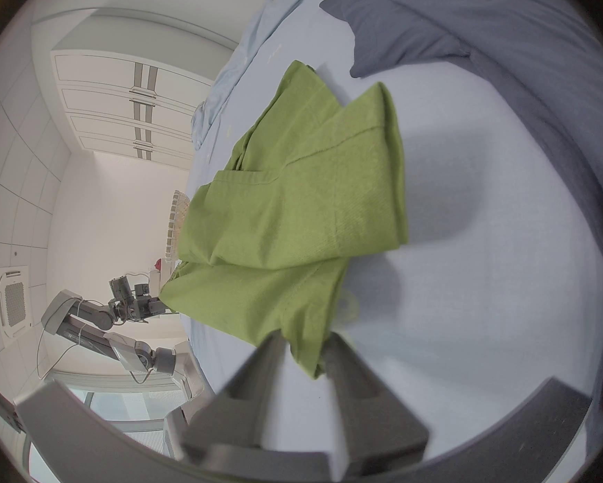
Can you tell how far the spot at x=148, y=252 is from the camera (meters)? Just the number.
2.483
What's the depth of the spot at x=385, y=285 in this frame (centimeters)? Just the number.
7.5
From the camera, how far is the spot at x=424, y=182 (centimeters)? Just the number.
6.6
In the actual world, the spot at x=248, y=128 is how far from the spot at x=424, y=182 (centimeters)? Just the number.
28.1
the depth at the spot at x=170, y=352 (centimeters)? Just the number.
42.0
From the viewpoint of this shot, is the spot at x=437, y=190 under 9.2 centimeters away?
Yes
